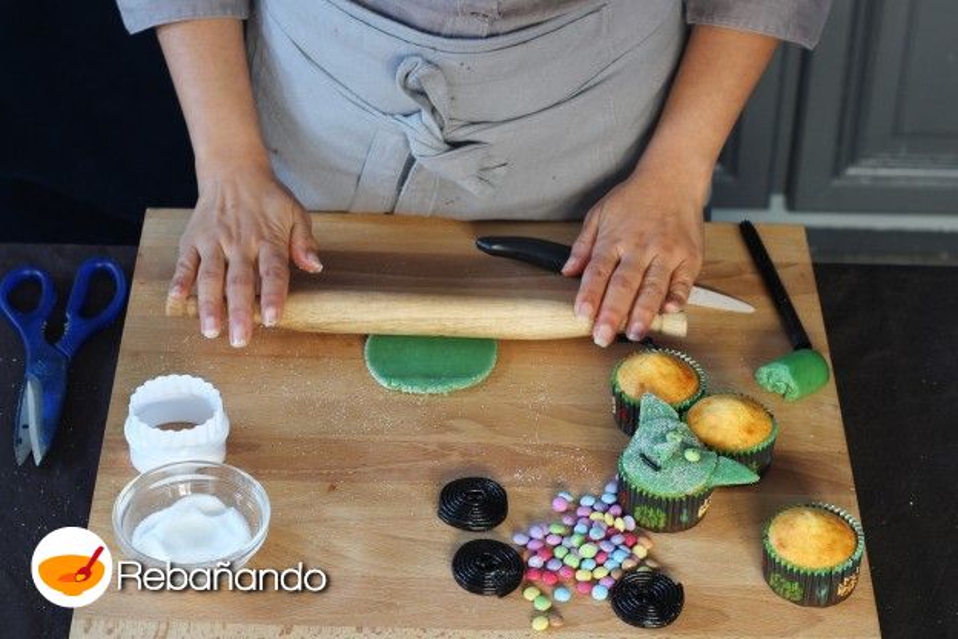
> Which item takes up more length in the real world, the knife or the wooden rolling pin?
The wooden rolling pin.
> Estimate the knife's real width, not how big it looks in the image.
2 cm.
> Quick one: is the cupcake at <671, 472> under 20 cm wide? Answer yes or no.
Yes.
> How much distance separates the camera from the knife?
162 cm.
